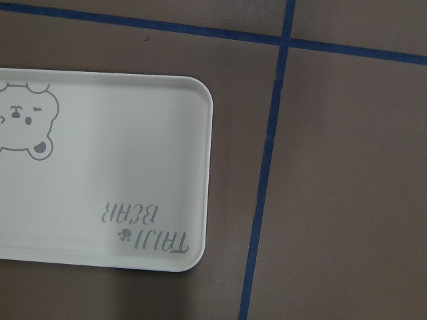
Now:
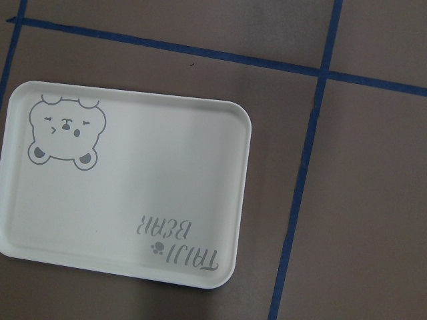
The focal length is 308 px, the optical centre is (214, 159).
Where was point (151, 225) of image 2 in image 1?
[116, 212]
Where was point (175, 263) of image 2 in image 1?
[144, 248]
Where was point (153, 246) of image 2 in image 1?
[120, 233]
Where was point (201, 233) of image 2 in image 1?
[169, 216]
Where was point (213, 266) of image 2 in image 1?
[183, 248]
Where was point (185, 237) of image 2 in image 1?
[152, 221]
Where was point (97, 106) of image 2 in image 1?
[47, 90]
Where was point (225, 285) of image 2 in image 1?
[196, 266]
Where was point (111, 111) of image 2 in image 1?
[63, 94]
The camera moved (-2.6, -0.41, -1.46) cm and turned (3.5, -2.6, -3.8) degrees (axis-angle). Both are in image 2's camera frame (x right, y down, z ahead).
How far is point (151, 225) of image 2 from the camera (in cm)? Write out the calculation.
Same point in image 1: (116, 212)
Lens distortion: small
Corrected for the turn = (116, 212) rotated by (-3.5, 2.6, 3.8) degrees = (126, 225)
Parallax in x = 126 - 151 = -25 px
Pixels from centre = 126 - 214 = -88 px
Depth = (focal length * move right - pixels from centre * move ahead) / parallax = (308 * (-2.6) - (-88) * (-1.46)) / (-25) = (-800.8 - 128.48) / (-25) = -929.28 / (-25) = 37.2 cm
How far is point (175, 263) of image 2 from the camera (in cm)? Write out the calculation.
Same point in image 1: (144, 248)
Lens distortion: small
Corrected for the turn = (144, 248) rotated by (-3.5, 2.6, 3.8) degrees = (151, 263)
Parallax in x = 151 - 175 = -24 px
Pixels from centre = 151 - 214 = -63 px
Depth = (focal length * move right - pixels from centre * move ahead) / parallax = (308 * (-2.6) - (-63) * (-1.46)) / (-24) = (-800.8 - 91.98) / (-24) = -892.78 / (-24) = 37.2 cm
